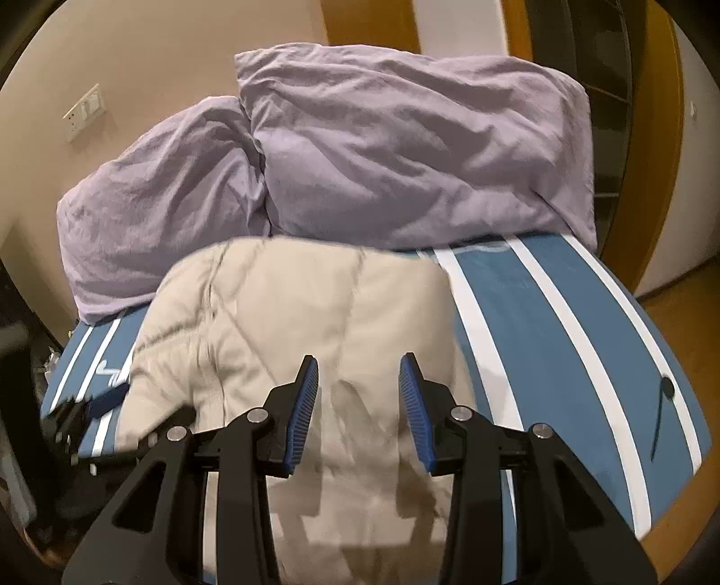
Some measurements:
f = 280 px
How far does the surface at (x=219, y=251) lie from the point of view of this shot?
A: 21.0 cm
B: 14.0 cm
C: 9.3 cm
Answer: A
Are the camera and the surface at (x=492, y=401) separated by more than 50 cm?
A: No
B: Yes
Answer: A
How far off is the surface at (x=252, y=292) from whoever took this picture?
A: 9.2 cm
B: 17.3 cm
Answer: B
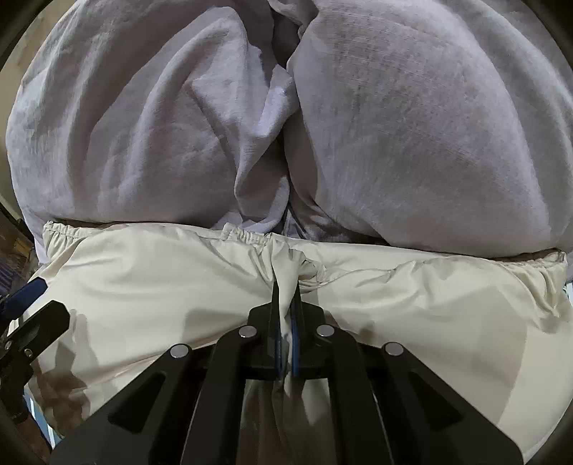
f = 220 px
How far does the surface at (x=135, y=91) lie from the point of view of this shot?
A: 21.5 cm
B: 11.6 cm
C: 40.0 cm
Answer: B
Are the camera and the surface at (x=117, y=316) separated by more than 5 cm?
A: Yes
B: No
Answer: A
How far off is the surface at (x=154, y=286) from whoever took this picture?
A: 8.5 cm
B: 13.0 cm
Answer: B
